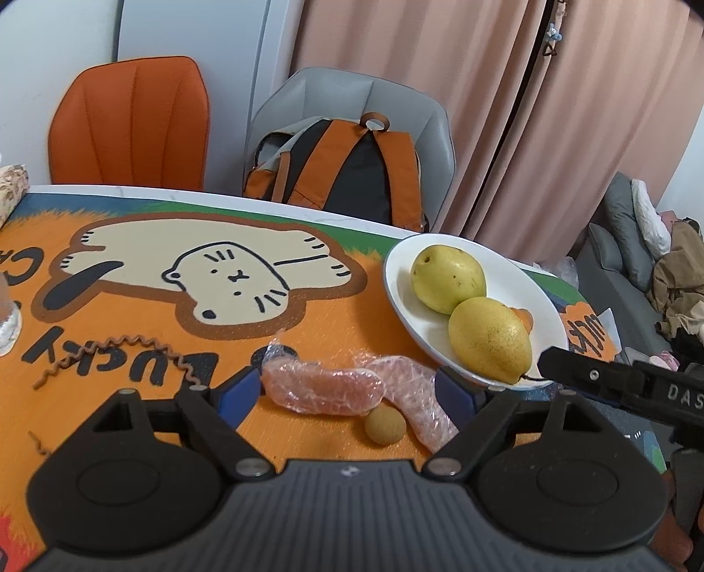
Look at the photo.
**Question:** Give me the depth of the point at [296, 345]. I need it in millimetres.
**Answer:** 255 mm

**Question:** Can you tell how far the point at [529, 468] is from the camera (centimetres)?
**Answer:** 5.3 cm

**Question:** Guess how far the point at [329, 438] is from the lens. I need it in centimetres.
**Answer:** 20.4 cm

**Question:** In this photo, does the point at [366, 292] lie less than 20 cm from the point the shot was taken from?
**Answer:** no

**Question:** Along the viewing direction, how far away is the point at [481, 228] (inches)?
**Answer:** 63.1 in

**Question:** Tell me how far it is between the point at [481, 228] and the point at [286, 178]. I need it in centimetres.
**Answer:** 131.1 cm

